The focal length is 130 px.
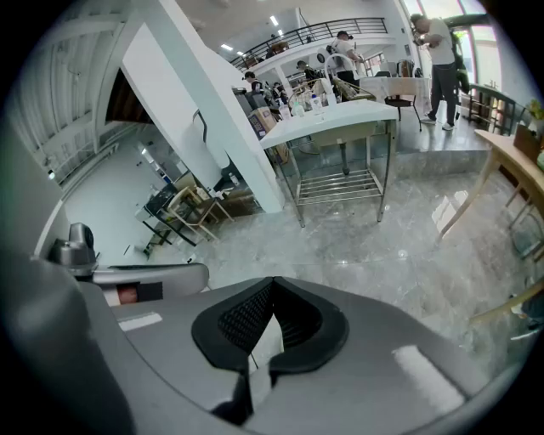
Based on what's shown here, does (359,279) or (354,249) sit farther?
(354,249)

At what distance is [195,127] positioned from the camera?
56.58 inches

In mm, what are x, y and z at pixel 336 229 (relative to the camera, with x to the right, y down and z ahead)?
(526, 117, 1018)

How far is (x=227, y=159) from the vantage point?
161.5 centimetres

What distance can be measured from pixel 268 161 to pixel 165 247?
2.692m

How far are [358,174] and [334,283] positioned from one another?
38.00 inches

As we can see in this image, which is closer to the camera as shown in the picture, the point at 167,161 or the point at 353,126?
the point at 353,126

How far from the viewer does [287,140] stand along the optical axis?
0.617 meters

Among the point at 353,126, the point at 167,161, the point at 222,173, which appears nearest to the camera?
the point at 353,126

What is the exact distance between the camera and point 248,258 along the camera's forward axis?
3.940 ft

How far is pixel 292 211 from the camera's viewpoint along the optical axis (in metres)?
1.382

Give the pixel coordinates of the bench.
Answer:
(340, 127)

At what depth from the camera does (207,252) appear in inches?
59.77

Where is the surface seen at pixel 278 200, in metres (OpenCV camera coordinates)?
(0.054, -0.159, 1.370)

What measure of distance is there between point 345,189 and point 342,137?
73.4cm

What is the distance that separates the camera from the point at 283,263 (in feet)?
3.351

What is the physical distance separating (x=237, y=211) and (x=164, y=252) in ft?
6.313

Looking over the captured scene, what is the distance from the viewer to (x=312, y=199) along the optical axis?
1.342 meters
